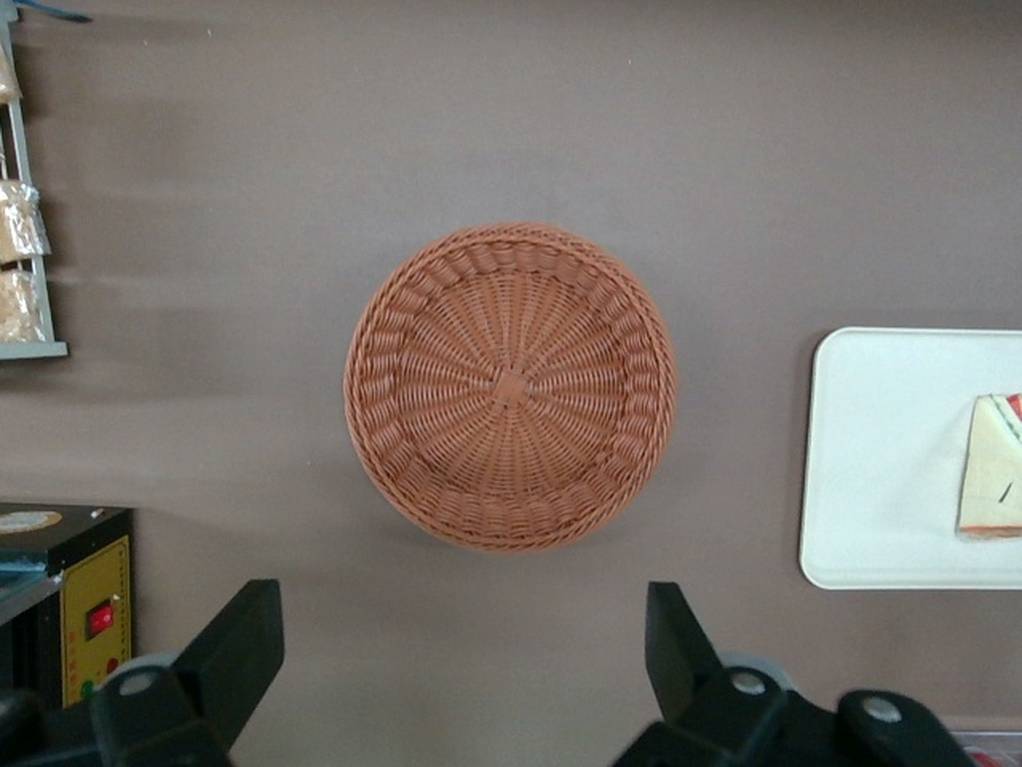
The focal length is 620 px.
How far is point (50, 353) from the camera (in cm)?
55.6
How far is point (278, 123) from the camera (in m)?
0.569
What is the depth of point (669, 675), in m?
0.125
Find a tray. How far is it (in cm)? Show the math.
Pixel: (896, 390)
Edge pixels: (911, 329), (911, 587)
Size in pixels = 587 - 329 = 258 px
True size ≈ 26.5 cm
Distance = focal length * true size / size in pixels = 620 * 26.5 / 258 = 63.7 cm
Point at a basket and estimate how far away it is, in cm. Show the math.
Pixel: (508, 374)
Edge pixels: (345, 386), (676, 386)
Size in pixels = 676 - 345 = 331 px
True size ≈ 29.1 cm
Distance = focal length * true size / size in pixels = 620 * 29.1 / 331 = 54.5 cm
